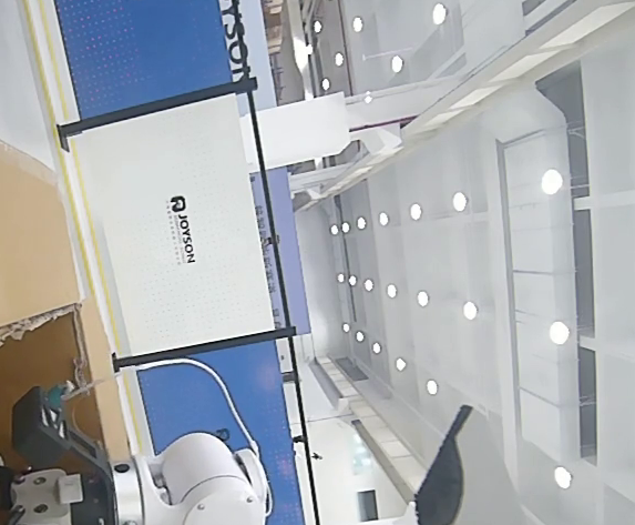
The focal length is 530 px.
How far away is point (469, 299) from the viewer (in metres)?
6.70

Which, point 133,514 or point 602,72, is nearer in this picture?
point 133,514

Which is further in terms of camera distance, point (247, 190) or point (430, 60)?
point (430, 60)

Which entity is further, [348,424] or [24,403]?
[348,424]

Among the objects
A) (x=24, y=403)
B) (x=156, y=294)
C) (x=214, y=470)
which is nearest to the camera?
(x=24, y=403)

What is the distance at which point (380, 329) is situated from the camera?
8.04 metres

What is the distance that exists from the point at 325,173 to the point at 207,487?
23.688 feet

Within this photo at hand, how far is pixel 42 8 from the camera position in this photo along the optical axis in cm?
299.2

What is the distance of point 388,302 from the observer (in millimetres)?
7932

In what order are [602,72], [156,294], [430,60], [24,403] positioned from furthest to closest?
[430,60]
[602,72]
[156,294]
[24,403]

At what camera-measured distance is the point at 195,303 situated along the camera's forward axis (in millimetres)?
3175

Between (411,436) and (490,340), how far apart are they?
6.114 feet

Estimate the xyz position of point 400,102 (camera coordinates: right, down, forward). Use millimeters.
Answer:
(808, -1605, 6307)

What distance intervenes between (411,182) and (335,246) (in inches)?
49.34

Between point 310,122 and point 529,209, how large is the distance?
230.2 centimetres

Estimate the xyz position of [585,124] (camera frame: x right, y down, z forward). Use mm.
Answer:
(2214, -1110, 5405)

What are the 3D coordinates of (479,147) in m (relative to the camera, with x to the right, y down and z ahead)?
(1.628, -1.147, 6.432)

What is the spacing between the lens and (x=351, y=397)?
7.60m

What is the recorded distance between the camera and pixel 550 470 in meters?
5.73

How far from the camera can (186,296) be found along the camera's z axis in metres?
3.16

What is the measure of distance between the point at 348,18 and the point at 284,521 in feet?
21.46

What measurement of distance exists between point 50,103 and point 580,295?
187.23 inches

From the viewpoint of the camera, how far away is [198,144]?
310.6 cm
